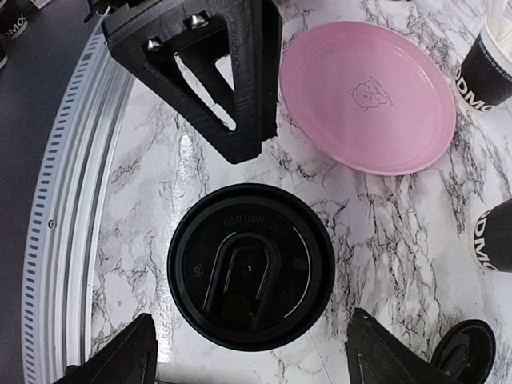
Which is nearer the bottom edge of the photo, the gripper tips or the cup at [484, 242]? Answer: The gripper tips are closer to the bottom edge than the cup at [484, 242].
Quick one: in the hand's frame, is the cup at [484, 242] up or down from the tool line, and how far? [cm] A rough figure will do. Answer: You'd move 4cm down.
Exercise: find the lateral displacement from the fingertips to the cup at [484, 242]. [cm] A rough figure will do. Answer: 22cm right or so.
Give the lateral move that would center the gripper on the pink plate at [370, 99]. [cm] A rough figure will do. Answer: 13cm right, roughly.
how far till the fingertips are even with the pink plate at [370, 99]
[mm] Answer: 225mm forward.
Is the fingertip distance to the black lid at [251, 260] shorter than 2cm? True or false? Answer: False
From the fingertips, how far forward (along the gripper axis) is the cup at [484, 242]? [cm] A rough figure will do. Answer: 9cm ahead.
